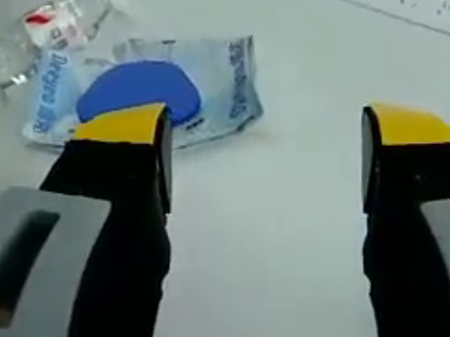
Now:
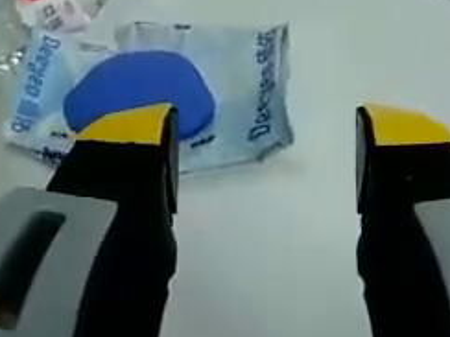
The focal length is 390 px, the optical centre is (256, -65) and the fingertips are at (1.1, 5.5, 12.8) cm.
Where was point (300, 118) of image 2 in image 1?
[267, 103]
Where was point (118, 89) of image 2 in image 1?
[121, 92]
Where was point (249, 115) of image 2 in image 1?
[228, 103]
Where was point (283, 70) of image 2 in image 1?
[251, 68]
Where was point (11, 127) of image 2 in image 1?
[33, 129]
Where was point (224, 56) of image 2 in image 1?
[204, 61]
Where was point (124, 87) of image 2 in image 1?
[126, 90]
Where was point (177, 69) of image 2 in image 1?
[168, 73]
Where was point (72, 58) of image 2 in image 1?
[79, 70]
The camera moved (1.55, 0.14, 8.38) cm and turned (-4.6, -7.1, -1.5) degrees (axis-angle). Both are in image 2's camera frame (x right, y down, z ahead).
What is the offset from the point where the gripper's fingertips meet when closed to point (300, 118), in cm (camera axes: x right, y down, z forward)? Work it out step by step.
Same point in image 1: (267, 103)
Lens distortion: large, but it has little effect on this depth
With the camera's turn undone = (267, 103) rotated by (4.6, 7.1, 1.5) degrees = (311, 69)
Disparity in y = 69 - 118 = -49 px
Pixels from centre = 69 - (-65) = 134 px
Depth = (focal length * move down - pixels from centre * move ahead) / disparity = (390 * 0.14 - 134 * 8.38) / (-49) = (54.6 - 1122.92) / (-49) = -1068.32 / (-49) = 21.8 cm
Right of the camera: about 2.7 cm
Down from the camera: about 11.2 cm
From the fingertips = (right, down, depth) - fingertips = (2.7, 11.2, 21.8) - (1.1, 5.5, 12.8) = (1.6, 5.7, 9.0) cm
Would the fingertips close on that exact spot? no
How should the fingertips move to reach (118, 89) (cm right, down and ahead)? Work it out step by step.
Same point in image 1: (121, 92)
Lens distortion: large, but it has little effect on this depth
With the camera's turn undone = (121, 92) rotated by (4.6, 7.1, 1.5) degrees = (173, 49)
Disparity in x = 173 - 118 = 55 px
Pixels from centre = 173 - 256 = -83 px
Depth = (focal length * move right - pixels from centre * move ahead) / disparity = (390 * 1.55 - (-83) * 8.38) / 55 = (604.5 - (-695.54)) / 55 = 1300.04 / 55 = 23.6 cm
Right of the camera: about -9.3 cm
Down from the camera: about 10.4 cm
From the fingertips = (right, down, depth) - fingertips = (-9.3, 10.4, 23.6) - (1.1, 5.5, 12.8) = (-10.4, 4.9, 10.8) cm
Would the fingertips close on that exact spot? no
